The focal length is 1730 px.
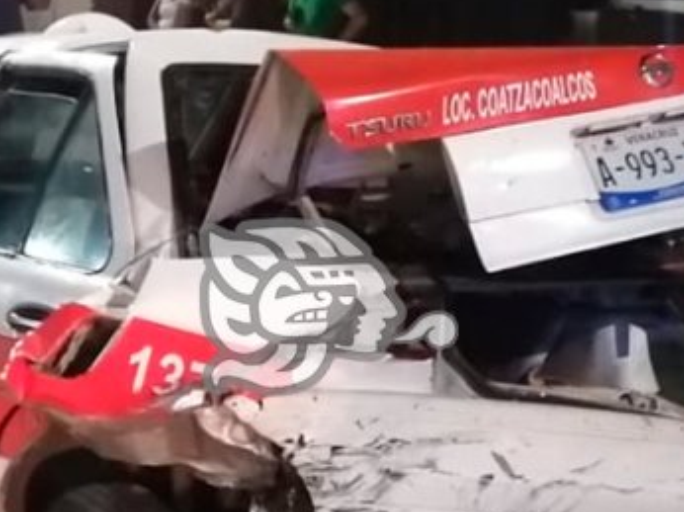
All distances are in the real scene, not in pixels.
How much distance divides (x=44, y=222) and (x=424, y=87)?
1.16 metres

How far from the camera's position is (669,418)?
3.66m

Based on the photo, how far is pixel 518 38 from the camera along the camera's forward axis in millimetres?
11824

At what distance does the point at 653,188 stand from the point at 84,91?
1464 mm

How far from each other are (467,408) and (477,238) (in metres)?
0.34

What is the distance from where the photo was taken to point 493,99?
11.8ft

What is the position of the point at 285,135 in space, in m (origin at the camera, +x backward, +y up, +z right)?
(-3.95, 0.27, -0.13)

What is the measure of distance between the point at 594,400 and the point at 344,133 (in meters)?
0.86

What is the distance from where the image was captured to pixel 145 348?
3.50 metres

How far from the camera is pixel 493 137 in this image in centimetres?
359

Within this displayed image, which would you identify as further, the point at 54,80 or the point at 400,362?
the point at 54,80

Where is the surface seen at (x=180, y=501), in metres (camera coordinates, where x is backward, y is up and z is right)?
(-4.01, -0.57, -0.37)

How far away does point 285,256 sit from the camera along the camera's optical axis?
374 centimetres

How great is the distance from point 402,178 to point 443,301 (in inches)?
26.9

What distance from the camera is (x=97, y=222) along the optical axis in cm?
411

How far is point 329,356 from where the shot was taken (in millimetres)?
3511

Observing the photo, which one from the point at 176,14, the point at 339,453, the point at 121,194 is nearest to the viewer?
the point at 339,453

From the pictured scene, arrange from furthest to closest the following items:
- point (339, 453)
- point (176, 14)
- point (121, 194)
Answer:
1. point (176, 14)
2. point (121, 194)
3. point (339, 453)

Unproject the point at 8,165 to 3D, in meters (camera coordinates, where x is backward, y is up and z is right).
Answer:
(-4.50, 0.24, -0.86)

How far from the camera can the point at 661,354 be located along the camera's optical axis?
4259 mm

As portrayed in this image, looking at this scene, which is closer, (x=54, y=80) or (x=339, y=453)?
(x=339, y=453)

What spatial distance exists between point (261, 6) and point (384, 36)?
96cm

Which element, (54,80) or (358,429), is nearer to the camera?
(358,429)
